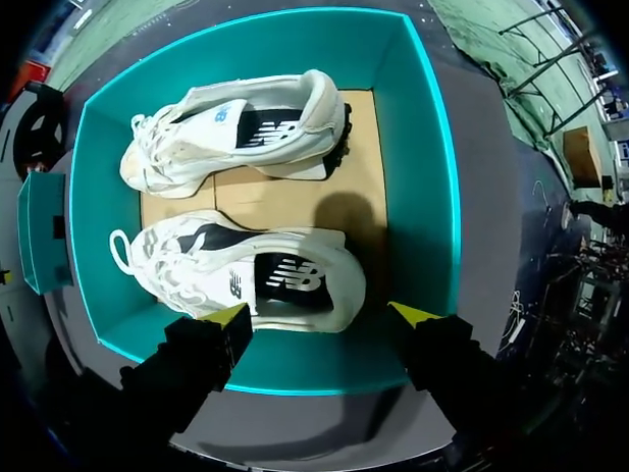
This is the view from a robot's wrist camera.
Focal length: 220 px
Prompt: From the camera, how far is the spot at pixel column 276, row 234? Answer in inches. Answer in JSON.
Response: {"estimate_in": 7}

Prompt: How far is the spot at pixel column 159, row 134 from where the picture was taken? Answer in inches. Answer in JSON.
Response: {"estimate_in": 6}

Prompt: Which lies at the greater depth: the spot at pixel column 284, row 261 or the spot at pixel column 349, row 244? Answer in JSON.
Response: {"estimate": "spot at pixel column 349, row 244"}

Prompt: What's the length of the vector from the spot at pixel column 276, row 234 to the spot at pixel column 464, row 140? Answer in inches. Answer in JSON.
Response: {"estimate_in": 12}

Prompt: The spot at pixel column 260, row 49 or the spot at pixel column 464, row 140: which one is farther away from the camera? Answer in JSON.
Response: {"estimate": "spot at pixel column 464, row 140"}

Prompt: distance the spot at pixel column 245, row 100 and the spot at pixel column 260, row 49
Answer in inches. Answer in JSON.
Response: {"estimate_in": 2}

